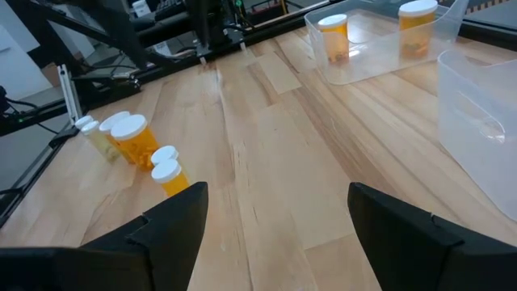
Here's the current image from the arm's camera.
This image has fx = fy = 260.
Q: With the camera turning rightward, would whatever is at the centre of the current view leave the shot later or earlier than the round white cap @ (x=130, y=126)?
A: Later.
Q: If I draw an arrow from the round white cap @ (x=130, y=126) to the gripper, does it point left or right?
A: Right.
